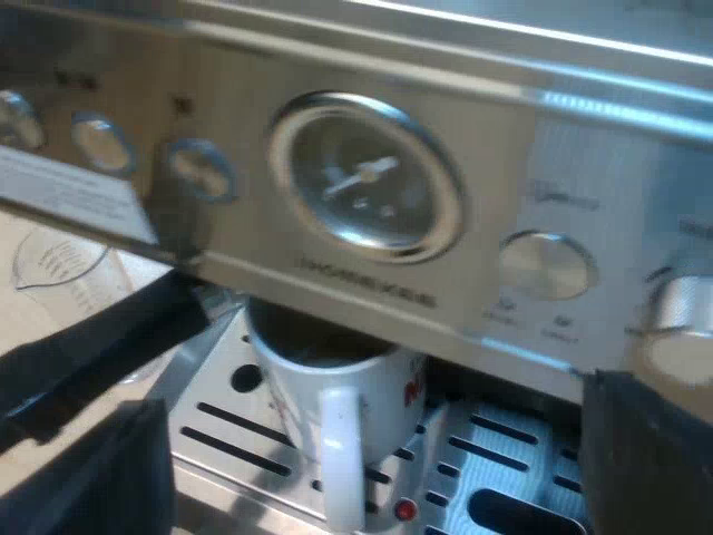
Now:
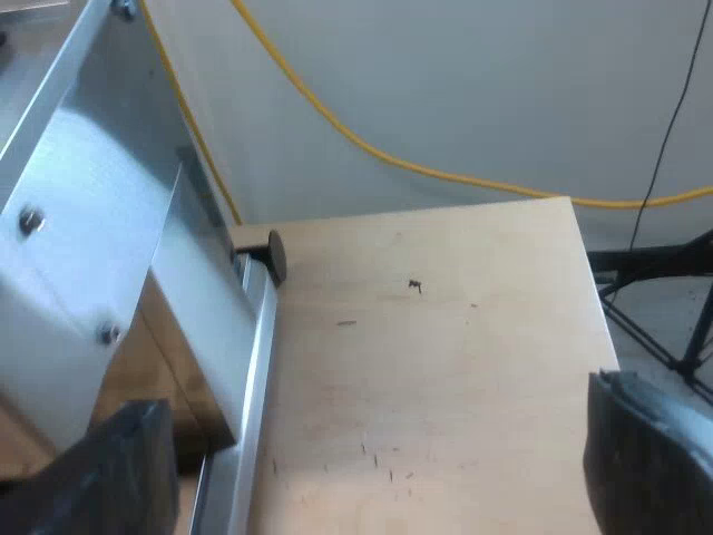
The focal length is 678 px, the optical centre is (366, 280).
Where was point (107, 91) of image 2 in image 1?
out of view
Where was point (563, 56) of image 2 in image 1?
out of view
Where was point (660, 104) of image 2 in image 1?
out of view
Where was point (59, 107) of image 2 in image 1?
out of view
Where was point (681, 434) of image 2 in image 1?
on the gripper
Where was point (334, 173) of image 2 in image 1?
out of view
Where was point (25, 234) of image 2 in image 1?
out of view
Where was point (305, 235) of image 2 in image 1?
out of view
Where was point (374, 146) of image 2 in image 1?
out of view
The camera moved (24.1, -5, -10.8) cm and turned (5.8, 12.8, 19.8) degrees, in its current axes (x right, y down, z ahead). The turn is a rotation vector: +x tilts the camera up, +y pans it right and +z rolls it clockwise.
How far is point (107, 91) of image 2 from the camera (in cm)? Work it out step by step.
Same point in image 1: out of view, so can't triangulate
Estimated depth ≈ 34.0 cm
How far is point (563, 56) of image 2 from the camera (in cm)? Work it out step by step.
Same point in image 1: out of view, so can't triangulate
Estimated depth ≈ 96.3 cm
